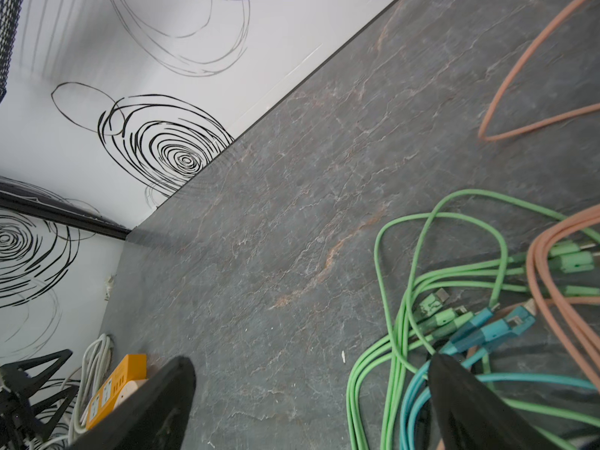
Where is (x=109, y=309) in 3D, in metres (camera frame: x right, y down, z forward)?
(-0.518, 0.216, 0.712)

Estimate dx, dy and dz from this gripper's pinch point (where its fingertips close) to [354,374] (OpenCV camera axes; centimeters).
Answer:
(4.3, 6.7, 11.4)

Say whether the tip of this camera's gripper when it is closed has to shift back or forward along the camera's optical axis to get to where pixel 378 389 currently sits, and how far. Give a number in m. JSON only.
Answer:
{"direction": "forward", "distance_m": 0.103}

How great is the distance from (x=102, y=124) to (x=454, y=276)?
68.9 cm

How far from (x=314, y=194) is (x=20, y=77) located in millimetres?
568

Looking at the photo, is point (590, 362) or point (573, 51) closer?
point (590, 362)

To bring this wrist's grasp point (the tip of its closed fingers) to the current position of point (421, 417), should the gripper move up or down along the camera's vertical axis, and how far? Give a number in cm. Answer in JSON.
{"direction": "down", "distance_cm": 7.4}

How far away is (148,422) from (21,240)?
946mm

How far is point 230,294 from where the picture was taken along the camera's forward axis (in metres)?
0.365

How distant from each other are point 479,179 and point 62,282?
993 millimetres

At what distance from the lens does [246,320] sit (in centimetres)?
32.5

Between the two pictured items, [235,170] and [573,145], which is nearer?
[573,145]

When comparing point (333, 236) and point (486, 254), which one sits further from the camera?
point (333, 236)

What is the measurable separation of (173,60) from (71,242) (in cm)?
65.7

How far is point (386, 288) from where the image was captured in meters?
0.217

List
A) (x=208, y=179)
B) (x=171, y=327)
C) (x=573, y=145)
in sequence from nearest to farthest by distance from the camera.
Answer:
1. (x=573, y=145)
2. (x=171, y=327)
3. (x=208, y=179)

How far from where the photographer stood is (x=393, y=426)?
182mm

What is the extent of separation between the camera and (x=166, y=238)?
59.6 cm

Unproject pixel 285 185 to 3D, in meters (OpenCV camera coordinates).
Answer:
(-0.020, -0.053, 0.360)

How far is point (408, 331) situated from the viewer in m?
0.191

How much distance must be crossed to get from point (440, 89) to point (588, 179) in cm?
14.2

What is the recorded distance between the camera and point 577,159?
0.157m

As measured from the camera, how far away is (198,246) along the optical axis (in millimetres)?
478

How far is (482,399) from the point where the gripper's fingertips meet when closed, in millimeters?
55

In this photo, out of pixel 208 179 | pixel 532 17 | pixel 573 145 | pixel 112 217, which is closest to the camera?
pixel 573 145

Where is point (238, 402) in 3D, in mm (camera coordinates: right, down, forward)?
(-69, 189, 290)

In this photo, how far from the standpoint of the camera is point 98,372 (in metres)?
0.586
